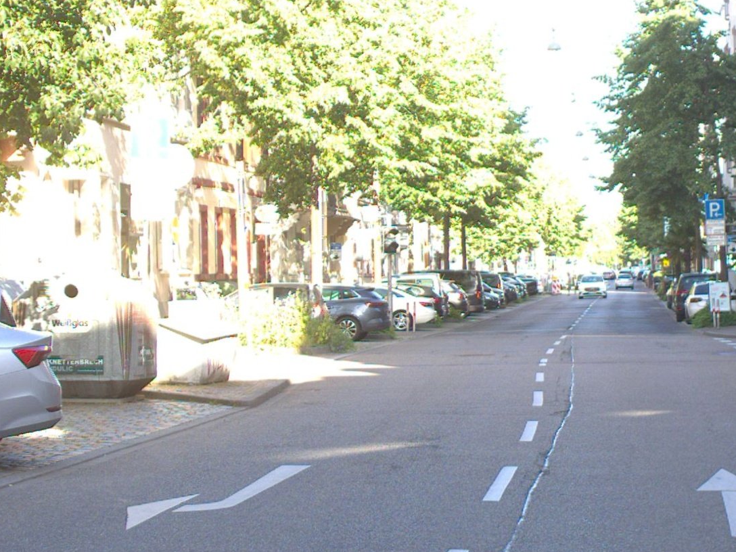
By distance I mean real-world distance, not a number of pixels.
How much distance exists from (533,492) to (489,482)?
0.89 metres

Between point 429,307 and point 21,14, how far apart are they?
42.8 metres

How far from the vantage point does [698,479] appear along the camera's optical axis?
18.0m

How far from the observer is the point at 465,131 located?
7434cm

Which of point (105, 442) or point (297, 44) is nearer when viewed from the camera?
point (105, 442)

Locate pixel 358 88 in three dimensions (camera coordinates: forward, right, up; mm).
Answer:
(58350, -222, 4693)

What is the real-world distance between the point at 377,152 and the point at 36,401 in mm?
55715

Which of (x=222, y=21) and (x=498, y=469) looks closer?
(x=498, y=469)

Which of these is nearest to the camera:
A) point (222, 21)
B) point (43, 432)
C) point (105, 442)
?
point (43, 432)

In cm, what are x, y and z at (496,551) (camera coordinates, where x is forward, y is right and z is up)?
(1323, 74, -156)

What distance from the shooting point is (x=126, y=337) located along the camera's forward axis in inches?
1116

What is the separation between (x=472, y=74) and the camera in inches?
2905

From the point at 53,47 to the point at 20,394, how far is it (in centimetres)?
641

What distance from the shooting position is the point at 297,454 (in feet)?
66.9

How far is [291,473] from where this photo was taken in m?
18.6

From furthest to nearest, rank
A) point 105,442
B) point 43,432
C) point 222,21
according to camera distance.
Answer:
point 222,21, point 105,442, point 43,432

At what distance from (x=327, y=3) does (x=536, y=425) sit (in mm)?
27645

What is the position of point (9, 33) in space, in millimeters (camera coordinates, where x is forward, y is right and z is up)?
(24893, -3836, 2580)

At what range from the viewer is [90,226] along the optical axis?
176 feet

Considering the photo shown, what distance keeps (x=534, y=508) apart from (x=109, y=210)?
41.1 m

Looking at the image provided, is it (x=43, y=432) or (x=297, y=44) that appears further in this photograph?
(x=297, y=44)

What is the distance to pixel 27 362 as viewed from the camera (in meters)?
18.3

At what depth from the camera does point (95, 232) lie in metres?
53.8
